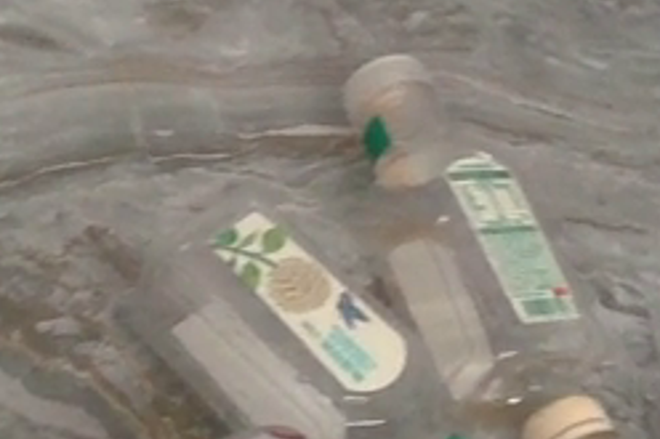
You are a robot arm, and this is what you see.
Horizontally in the image, the white label located at x=357, y=347 is, relative to the white-labelled bottle located at x=464, y=248, to the left.
the on-screen vertical direction for getting the white-labelled bottle located at x=464, y=248 to the white label located at x=357, y=347 is down
